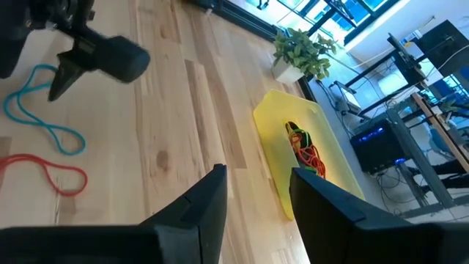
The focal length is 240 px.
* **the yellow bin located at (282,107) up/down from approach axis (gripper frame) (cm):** 7.9 down
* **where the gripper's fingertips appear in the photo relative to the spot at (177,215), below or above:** above
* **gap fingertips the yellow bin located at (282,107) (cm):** 43.8
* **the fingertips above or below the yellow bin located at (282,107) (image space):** below
